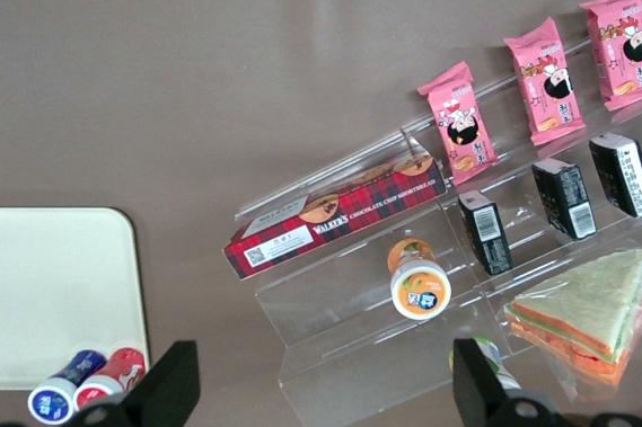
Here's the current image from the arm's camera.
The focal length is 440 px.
<question>If the orange-capped bottle @ (416, 282) is towed to the right on screen, is it being pulled toward the sandwich?
A) yes
B) no</question>
<answer>A)</answer>
<question>Which way should the camera pan to push the sandwich out of the frame as quickly as possible: right or left?
A) left
B) right</question>
<answer>A)</answer>
